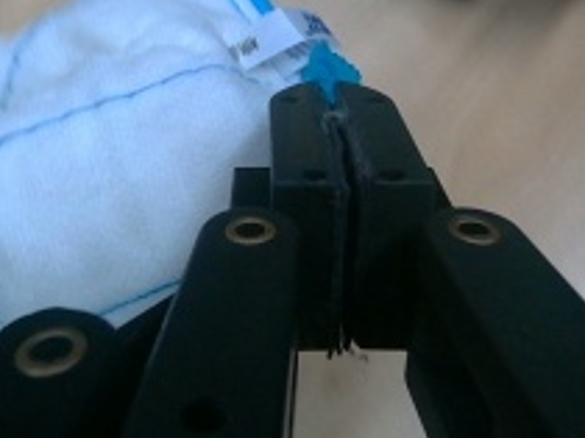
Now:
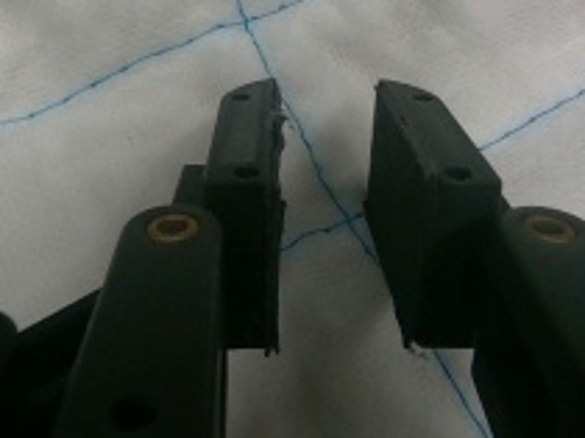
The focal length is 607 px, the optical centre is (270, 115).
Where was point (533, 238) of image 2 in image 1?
on the gripper
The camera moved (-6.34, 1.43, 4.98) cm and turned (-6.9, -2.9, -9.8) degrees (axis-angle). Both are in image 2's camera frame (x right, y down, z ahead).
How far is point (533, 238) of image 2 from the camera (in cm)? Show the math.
In image 1: it moves with the camera, so can't triangulate
Depth by eye ≈ 6.7 cm
